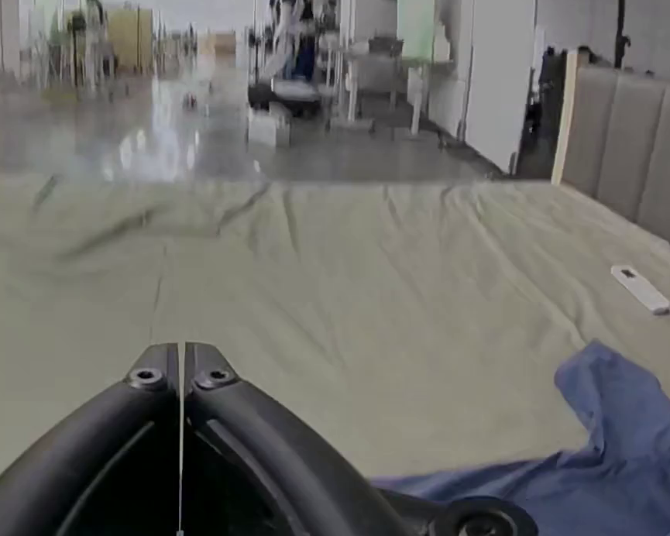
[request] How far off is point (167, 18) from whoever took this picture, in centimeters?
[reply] 571 centimetres
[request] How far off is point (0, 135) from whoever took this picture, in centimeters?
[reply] 290 centimetres
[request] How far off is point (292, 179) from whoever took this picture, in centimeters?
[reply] 265 centimetres
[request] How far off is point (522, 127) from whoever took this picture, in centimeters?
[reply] 272 centimetres
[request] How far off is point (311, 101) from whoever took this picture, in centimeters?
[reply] 395 centimetres
